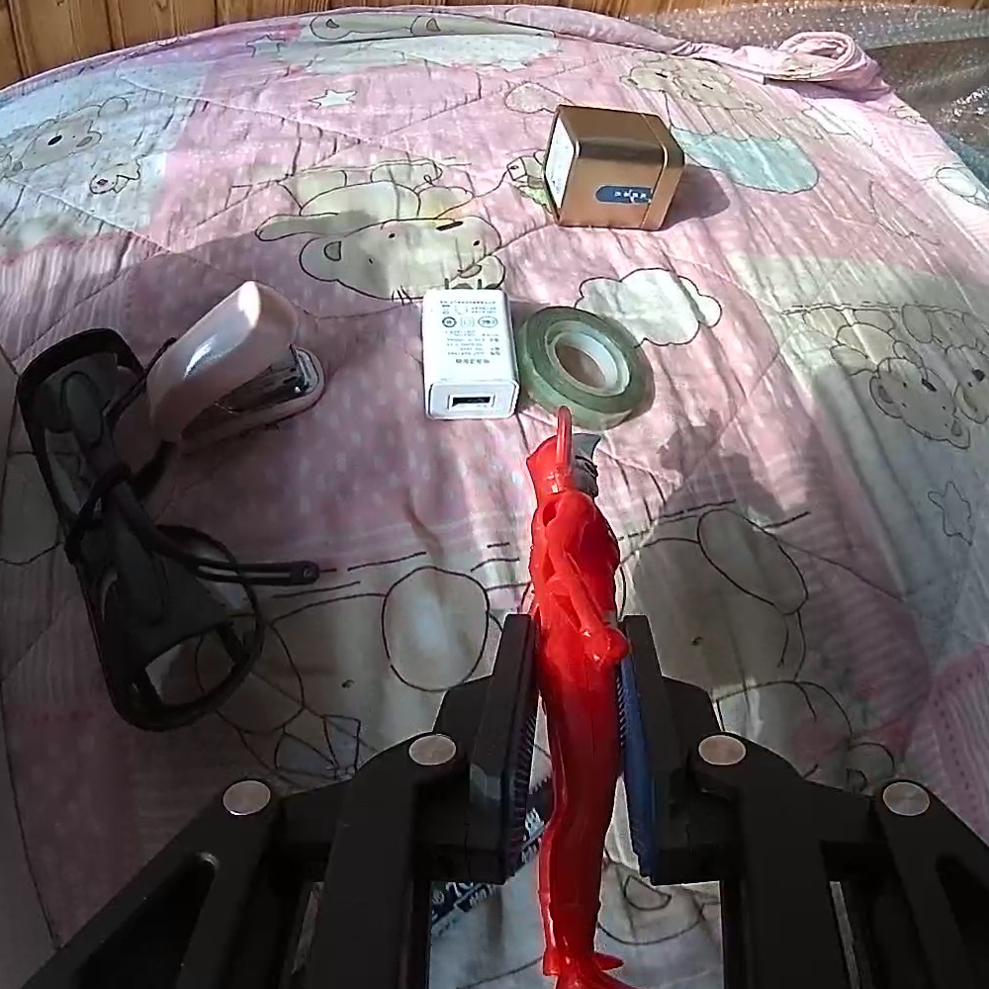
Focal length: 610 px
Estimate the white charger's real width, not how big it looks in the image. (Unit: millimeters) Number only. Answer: 30
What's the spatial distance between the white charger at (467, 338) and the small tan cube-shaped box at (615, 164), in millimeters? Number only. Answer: 114
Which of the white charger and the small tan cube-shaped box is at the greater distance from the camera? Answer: small tan cube-shaped box
